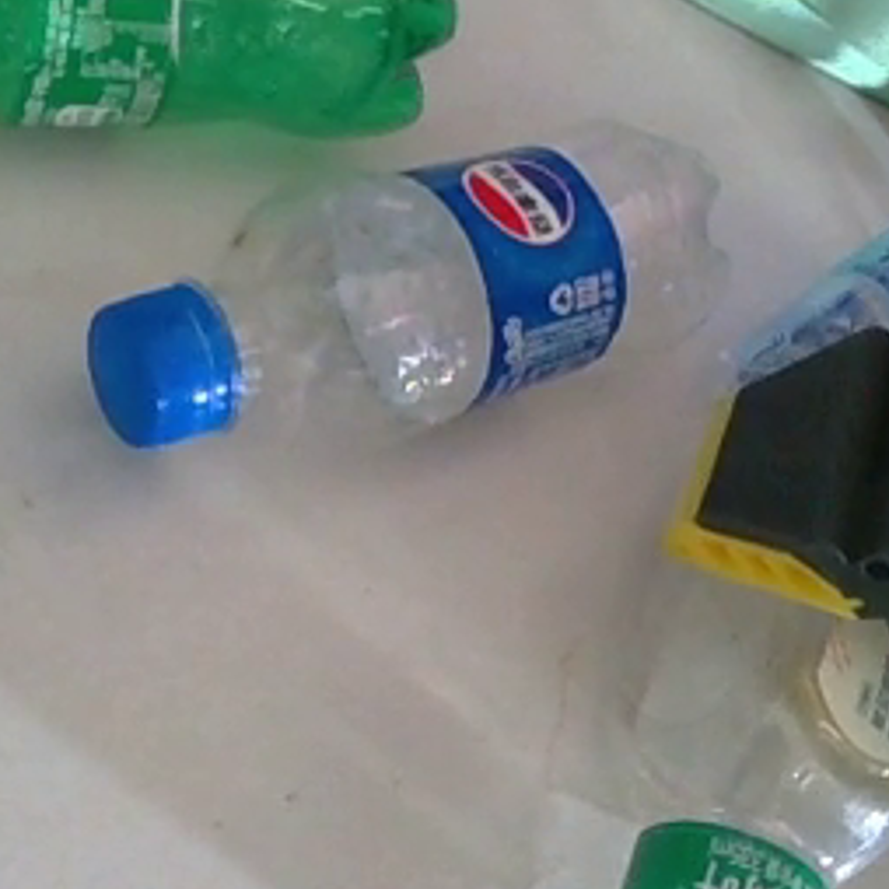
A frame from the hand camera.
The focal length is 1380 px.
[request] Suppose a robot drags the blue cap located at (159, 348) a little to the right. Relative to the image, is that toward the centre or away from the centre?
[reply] toward the centre
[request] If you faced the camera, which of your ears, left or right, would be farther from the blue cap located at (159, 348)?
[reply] left
